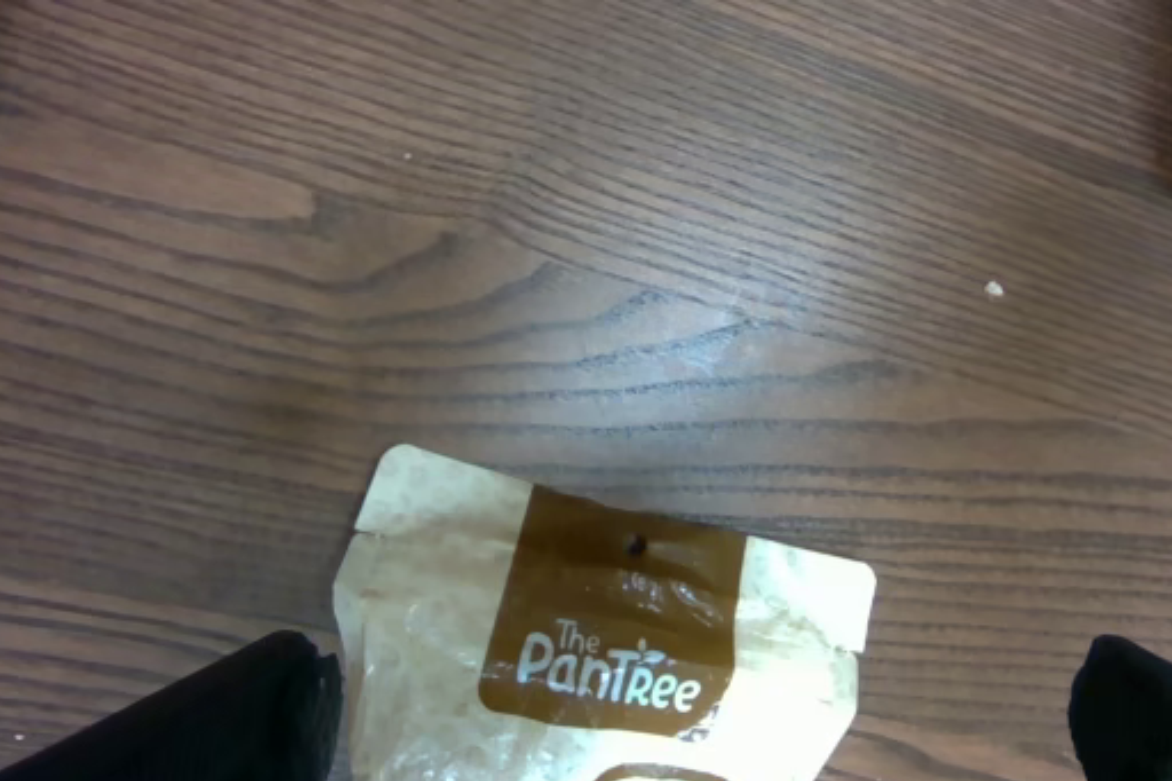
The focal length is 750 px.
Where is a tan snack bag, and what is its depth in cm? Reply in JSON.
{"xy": [603, 651], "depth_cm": 20.6}
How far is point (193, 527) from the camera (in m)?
0.208
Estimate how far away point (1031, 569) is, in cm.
26.6
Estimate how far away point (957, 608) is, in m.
0.261
